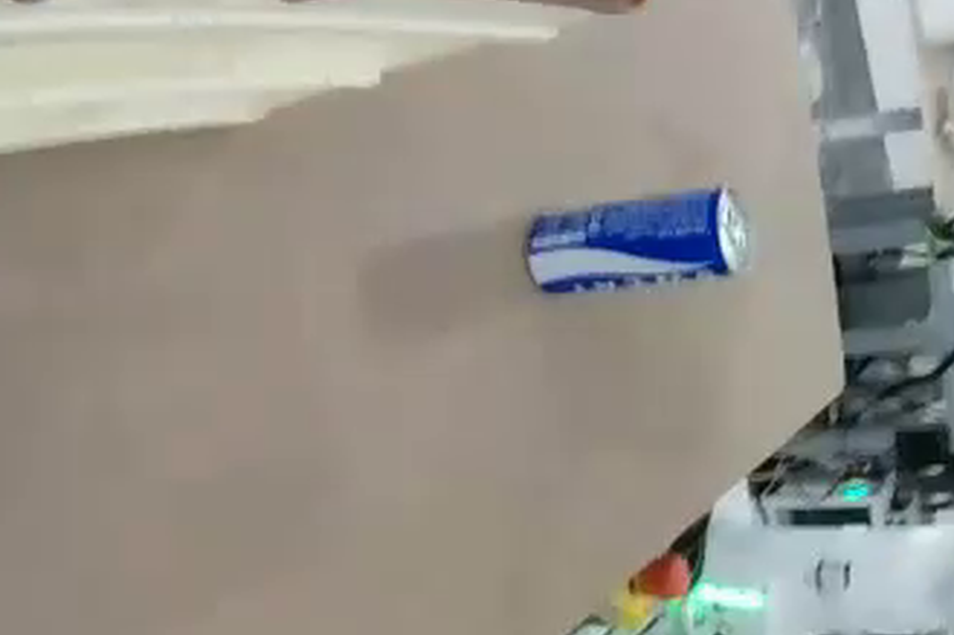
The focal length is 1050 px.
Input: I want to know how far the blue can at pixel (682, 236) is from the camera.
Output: 58.7 centimetres
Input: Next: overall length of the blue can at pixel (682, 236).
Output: 13.3 centimetres
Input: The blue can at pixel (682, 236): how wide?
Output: 5.0 centimetres
